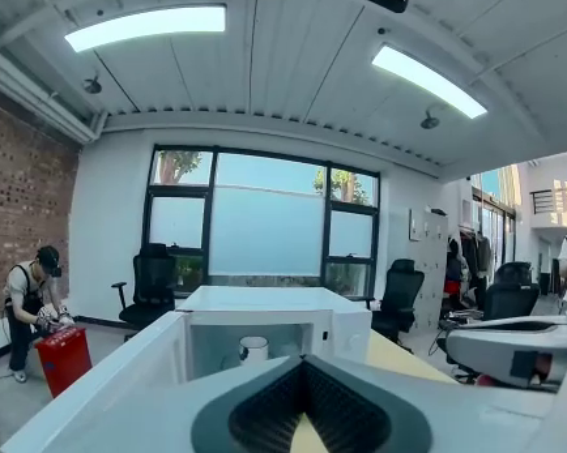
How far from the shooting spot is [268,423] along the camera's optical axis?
0.063 meters

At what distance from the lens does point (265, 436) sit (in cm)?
5.8

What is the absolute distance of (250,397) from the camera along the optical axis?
60mm

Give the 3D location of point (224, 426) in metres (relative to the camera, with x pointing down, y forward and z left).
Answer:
(0.064, 0.043, 0.021)

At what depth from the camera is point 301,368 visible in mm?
87

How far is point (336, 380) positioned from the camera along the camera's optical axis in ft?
0.232

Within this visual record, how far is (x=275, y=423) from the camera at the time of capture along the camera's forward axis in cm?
6.6

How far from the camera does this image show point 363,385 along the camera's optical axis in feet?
0.210

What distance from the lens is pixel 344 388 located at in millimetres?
66

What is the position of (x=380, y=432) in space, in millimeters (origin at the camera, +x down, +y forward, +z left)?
(74, 43, -36)

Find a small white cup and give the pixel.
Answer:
(254, 350)
